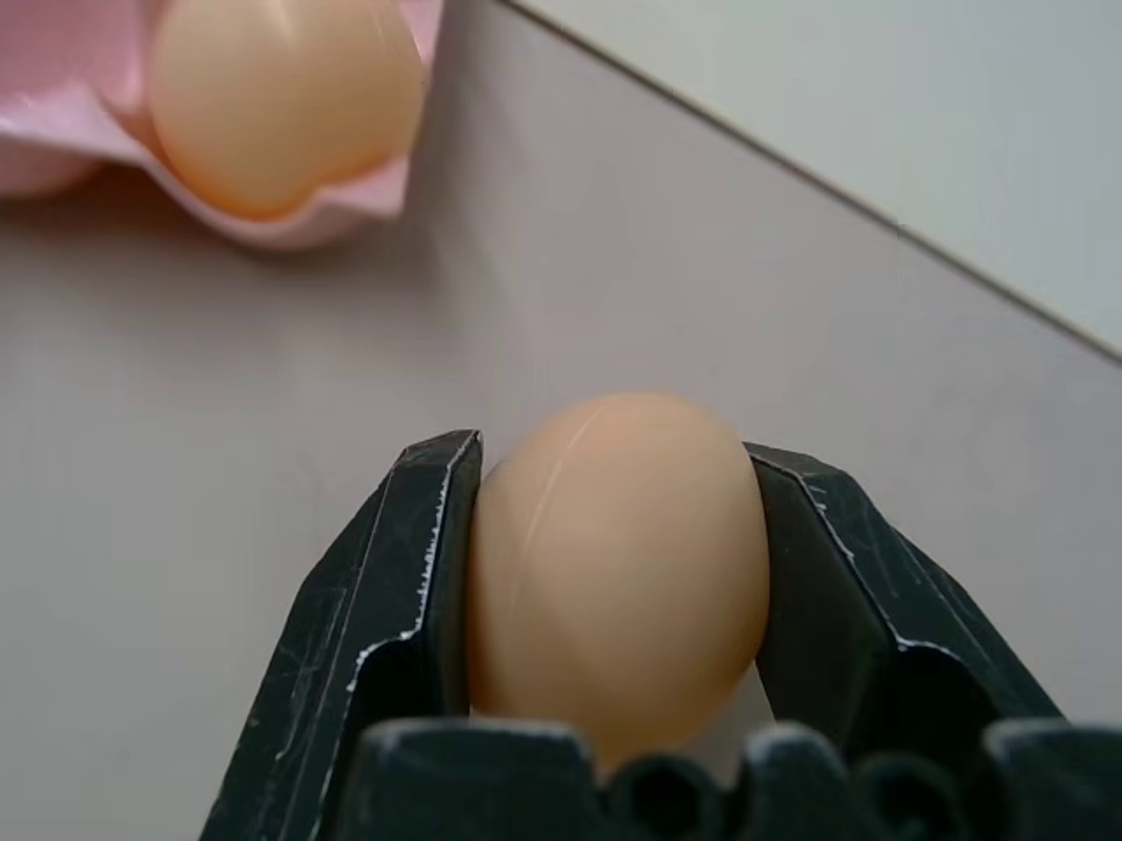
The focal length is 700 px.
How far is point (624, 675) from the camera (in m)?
0.072
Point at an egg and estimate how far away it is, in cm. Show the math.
Position in the image: (277, 97)
Opposite edges: (149, 109), (421, 109)
Apparent size = 421 - 149 = 272 px
Physical size ~ 4.0 cm
Depth = focal length * physical size / apparent size = 700 * 4.0 / 272 = 10.3 cm
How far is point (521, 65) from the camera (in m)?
0.158
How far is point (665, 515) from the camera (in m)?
0.074
